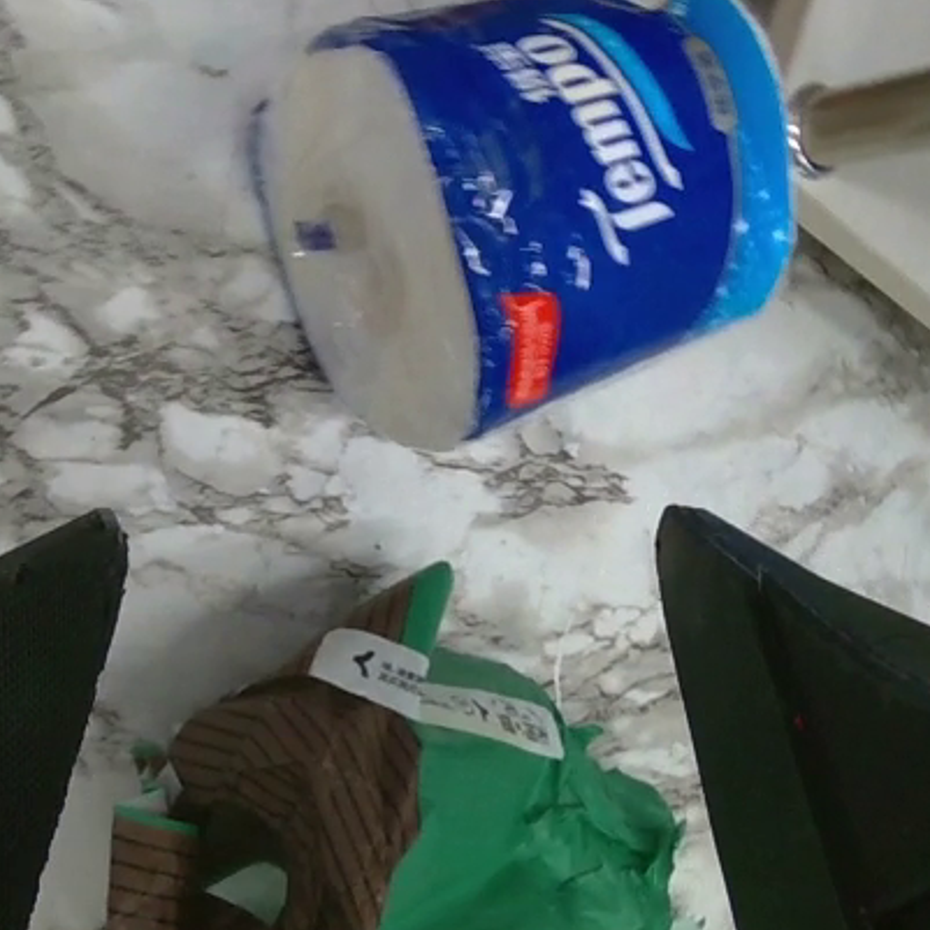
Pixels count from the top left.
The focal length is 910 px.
From the wrist camera view, how far is the green snack bag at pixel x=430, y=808 from the fingertips?
=> 11.5 centimetres
